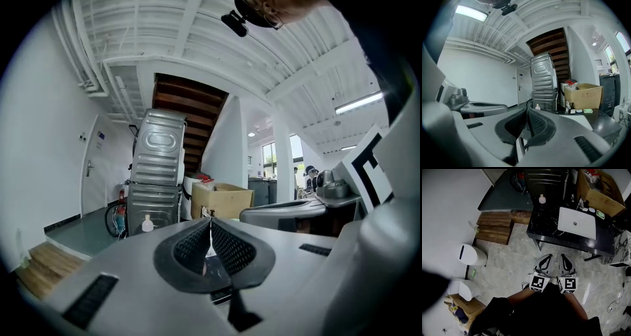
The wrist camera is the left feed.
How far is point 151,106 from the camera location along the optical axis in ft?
4.726

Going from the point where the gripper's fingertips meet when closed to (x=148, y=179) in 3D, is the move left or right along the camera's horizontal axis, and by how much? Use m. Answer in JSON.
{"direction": "left", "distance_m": 0.609}

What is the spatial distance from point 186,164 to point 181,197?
1.805 m

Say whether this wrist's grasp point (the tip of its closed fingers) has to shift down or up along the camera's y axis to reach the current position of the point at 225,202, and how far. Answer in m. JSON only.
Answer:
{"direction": "down", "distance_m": 0.257}

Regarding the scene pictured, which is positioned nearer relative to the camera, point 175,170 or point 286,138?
point 175,170

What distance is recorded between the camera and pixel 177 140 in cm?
103.3

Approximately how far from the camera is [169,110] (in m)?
1.645

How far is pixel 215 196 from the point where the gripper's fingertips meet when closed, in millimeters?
759

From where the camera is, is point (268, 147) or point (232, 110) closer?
point (232, 110)

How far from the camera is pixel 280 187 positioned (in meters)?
1.518

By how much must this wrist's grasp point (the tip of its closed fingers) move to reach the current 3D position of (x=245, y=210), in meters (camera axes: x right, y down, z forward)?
(0.040, 0.004, 0.014)

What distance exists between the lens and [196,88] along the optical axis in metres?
1.402

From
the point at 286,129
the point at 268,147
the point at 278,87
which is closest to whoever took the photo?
the point at 278,87

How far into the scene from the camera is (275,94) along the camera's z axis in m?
1.336

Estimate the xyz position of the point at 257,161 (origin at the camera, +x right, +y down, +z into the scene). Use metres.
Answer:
(1.947, -0.320, 3.885)

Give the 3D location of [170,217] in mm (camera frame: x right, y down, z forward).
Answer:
(-401, 503, 922)

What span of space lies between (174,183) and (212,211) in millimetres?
478

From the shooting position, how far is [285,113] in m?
1.749

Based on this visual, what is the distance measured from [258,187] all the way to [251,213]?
5.113ft

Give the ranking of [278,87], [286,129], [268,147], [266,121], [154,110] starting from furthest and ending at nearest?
[268,147] → [266,121] → [286,129] → [278,87] → [154,110]

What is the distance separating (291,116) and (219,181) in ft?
7.735

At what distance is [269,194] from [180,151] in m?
1.659

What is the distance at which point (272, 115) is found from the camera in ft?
5.624

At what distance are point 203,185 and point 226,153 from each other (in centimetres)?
82.2

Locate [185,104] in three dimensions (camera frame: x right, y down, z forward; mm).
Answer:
(-433, -1133, 1545)

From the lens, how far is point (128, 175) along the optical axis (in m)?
3.062

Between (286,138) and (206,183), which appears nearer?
(206,183)
